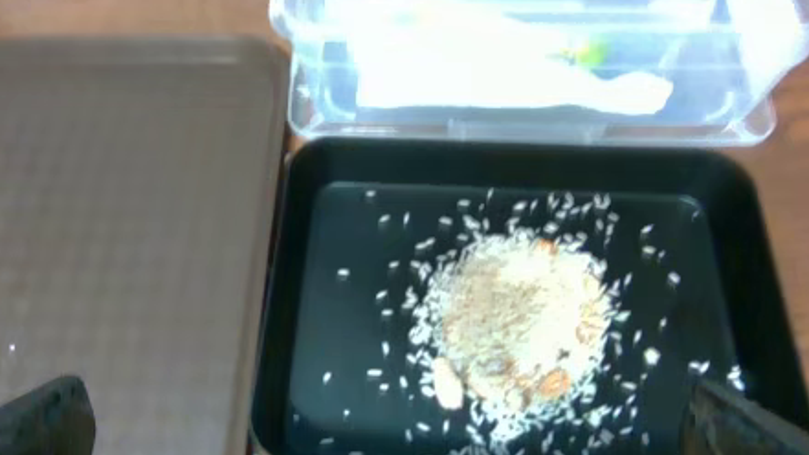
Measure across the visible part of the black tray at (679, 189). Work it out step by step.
Real size ≈ 27.8 cm
Edges: (268, 305), (787, 323)
Size in the image = √((787 - 268)² + (323 - 305)²) = 519 px
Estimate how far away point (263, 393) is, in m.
0.313
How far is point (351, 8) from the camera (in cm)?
45.1
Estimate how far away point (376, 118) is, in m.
0.405
